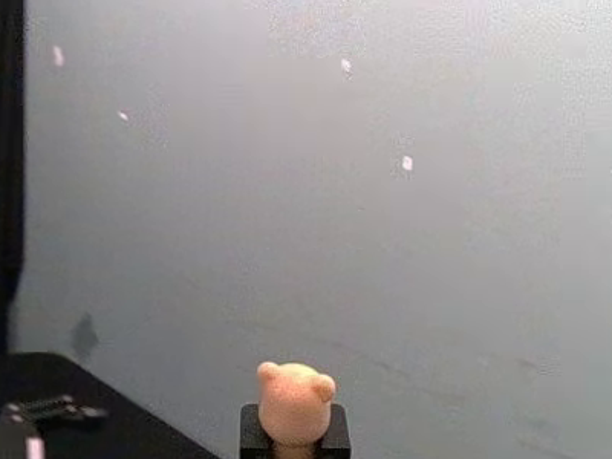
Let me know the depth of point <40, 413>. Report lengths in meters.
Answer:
It's 0.430 m away.
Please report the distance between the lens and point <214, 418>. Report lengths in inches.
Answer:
I'd say 27.4 in.
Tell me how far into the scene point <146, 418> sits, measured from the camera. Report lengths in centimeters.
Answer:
Close to 74.3 cm.
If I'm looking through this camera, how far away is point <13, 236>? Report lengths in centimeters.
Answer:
Its depth is about 95.3 cm.
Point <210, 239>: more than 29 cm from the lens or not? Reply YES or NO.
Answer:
YES.
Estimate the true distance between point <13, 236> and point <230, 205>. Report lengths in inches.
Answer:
Somewhere around 19.1 in.
